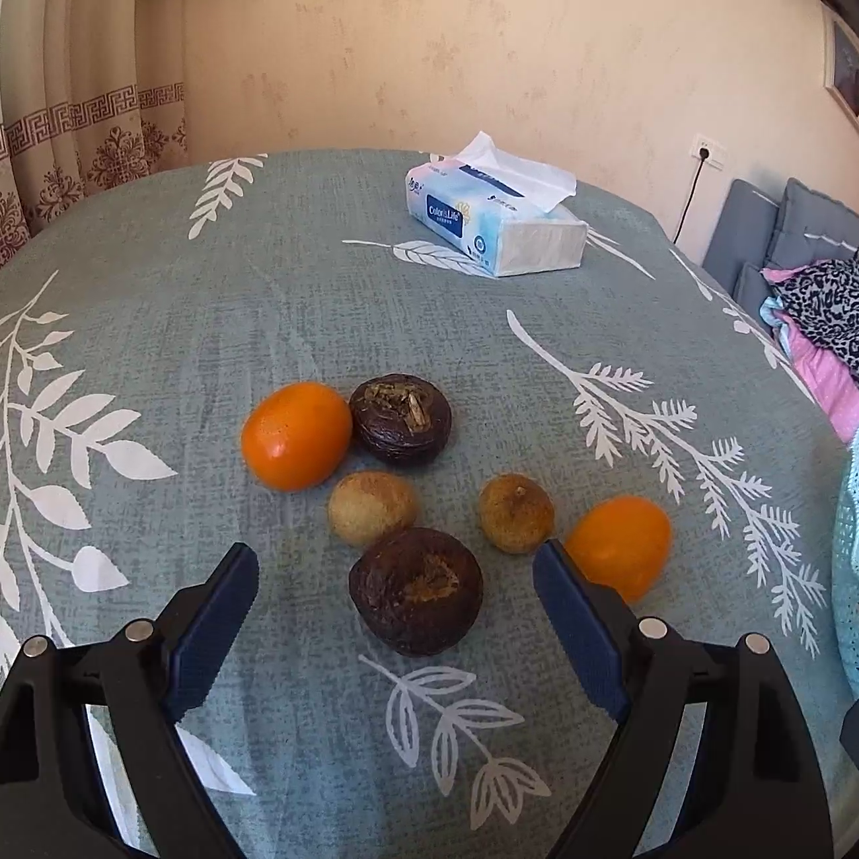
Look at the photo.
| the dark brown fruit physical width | 1.5 inches |
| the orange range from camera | 5.2 inches |
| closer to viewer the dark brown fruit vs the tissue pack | the dark brown fruit |
